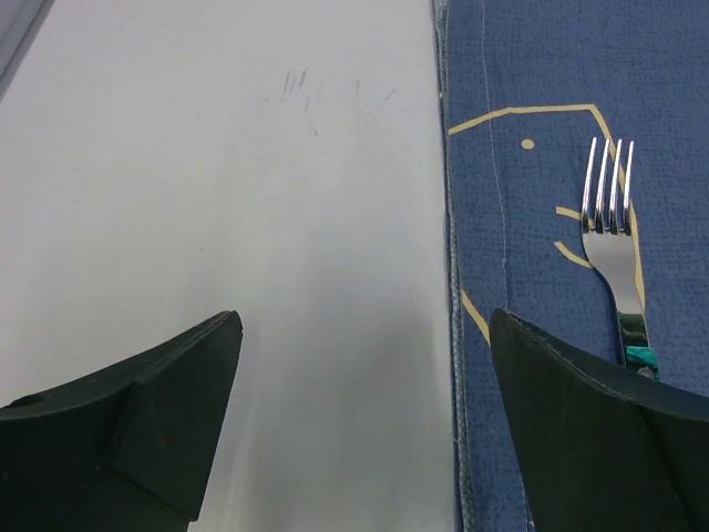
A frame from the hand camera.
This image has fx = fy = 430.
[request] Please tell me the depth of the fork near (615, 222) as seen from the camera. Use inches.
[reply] 8.1 in.
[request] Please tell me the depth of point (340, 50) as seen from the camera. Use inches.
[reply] 10.2 in.
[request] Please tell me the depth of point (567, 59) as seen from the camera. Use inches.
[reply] 9.7 in.
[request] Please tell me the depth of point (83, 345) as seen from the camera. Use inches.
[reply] 7.3 in.
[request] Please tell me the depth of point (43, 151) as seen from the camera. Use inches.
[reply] 9.0 in.
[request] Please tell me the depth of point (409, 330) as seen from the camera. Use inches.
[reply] 7.4 in.
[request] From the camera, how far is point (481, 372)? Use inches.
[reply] 7.0 in.
